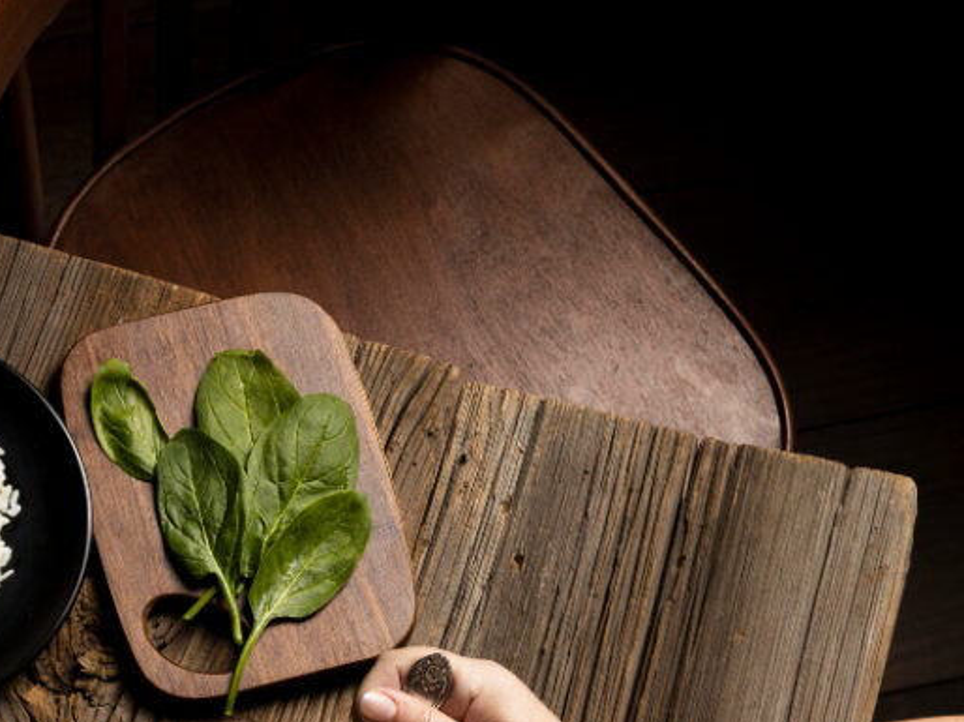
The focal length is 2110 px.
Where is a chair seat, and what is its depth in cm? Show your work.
Location: (436, 231)
Edges: (137, 141), (773, 377)
Apparent size = √((773 − 137)² + (377 − 141)²) = 678 px
Actual size ≈ 37.5 cm
Depth = focal length × actual size / apparent size = 2110 × 37.5 / 678 = 116.7 cm
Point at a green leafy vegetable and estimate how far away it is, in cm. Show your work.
Location: (304, 567)
Edges: (225, 713), (357, 492)
Apparent size = √((357 − 225)² + (713 − 492)²) = 257 px
Actual size ≈ 11.8 cm
Depth = focal length × actual size / apparent size = 2110 × 11.8 / 257 = 96.9 cm
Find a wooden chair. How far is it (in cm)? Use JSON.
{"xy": [366, 102], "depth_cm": 119.5}
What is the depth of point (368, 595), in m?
0.982
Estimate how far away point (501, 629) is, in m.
0.990
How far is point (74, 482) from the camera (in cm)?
97.5
